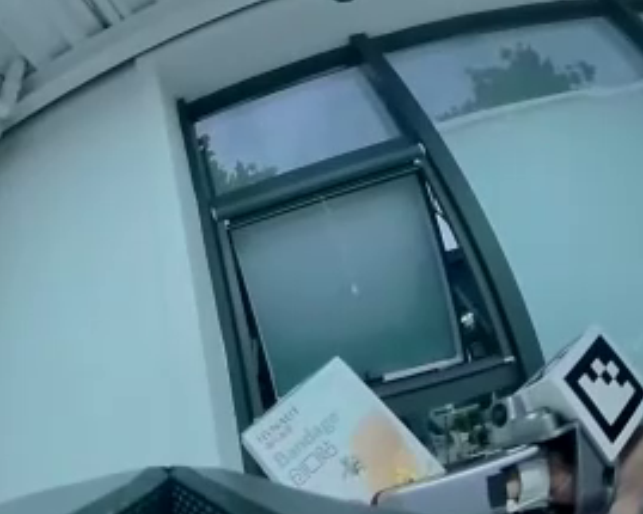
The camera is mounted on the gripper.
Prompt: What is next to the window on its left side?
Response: A plain, pale wall is to the left of the window.

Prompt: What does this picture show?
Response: A tilted view of a dark-framed window and pale walls, with a white bandage box and parts of a gripper with a black-and-white marker at the bottom.

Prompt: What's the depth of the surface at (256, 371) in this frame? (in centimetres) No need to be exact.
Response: 136

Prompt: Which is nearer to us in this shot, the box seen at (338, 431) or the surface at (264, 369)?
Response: box seen at (338, 431)

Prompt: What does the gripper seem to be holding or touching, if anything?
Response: It seems to be a bandage box.

